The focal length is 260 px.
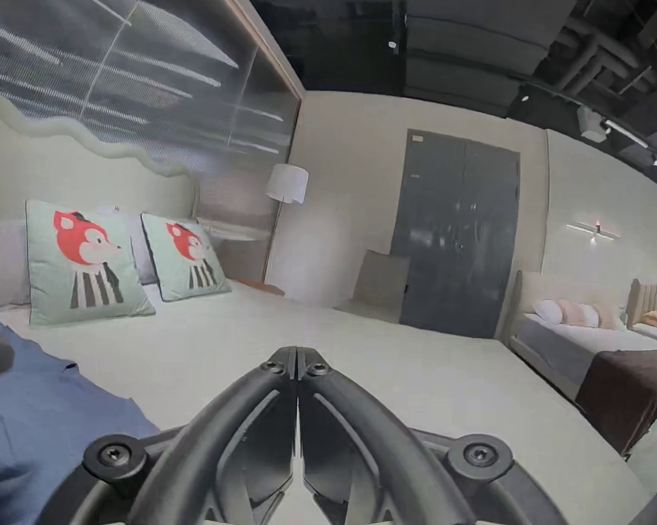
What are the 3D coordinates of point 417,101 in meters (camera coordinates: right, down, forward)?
(1.140, -1.937, 2.681)

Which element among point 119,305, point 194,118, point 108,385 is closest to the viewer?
point 108,385

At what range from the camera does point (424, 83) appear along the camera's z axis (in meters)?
2.357

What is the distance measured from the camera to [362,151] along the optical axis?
285.6 cm

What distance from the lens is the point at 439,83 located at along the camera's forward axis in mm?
2277

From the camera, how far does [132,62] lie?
79.4 cm

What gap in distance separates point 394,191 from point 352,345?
7.449 feet

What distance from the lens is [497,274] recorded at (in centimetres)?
261.2

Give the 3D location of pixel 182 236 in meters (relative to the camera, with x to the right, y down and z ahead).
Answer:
(-0.658, -0.107, 1.054)

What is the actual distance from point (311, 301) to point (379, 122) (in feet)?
7.500

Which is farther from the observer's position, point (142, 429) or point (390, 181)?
point (390, 181)

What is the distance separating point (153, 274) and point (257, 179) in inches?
66.49

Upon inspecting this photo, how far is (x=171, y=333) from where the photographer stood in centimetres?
66.0

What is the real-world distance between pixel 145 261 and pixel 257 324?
0.576 metres

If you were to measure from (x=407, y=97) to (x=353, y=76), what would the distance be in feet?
2.591

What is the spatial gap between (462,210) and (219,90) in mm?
2676

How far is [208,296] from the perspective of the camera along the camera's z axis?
3.606 feet

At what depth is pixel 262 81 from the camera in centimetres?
204.3

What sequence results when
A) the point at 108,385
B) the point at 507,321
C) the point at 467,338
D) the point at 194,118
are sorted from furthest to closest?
the point at 507,321
the point at 194,118
the point at 467,338
the point at 108,385

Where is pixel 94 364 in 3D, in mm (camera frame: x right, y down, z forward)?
(-489, 239, 381)

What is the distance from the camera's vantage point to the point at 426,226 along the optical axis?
2760 mm

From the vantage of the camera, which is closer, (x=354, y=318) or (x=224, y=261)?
(x=354, y=318)

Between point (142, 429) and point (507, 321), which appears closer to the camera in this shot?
point (142, 429)
